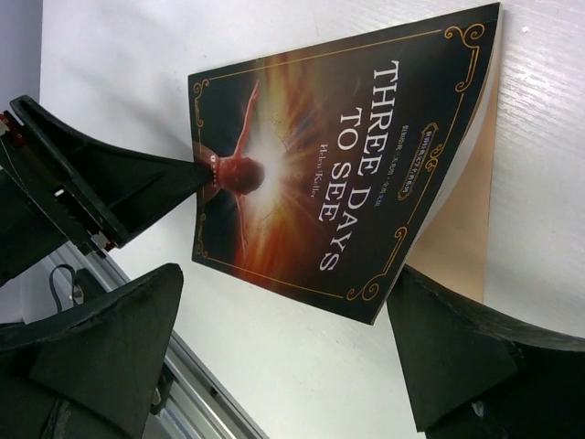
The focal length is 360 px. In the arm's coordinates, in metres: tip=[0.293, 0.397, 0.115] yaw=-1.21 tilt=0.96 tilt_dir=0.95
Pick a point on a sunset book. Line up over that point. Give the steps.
Sunset book: at (335, 145)
Where the gripper would land: (368, 240)
Offset right in the picture: about -0.015 m
Offset up in the picture: about 0.055 m
Picture right, in the arm's axes = (cos(yaw), sin(yaw)) = (cos(-1.21), sin(-1.21)) = (0.353, -0.936)
Picture up, in the arm's axes = (-sin(yaw), cos(yaw)) = (0.936, 0.353)
Move = offset right * picture right + offset up * picture up = -0.015 * (0.353, -0.936) + 0.055 * (0.936, 0.353) = (0.046, 0.033) m
Target = tip + move = (0.293, 0.397) + (0.046, 0.033) = (0.339, 0.430) m
Length of the move = sqrt(0.046^2 + 0.033^2) = 0.057 m
Lined up already (within 0.02 m)? 0.057 >= 0.02, so no
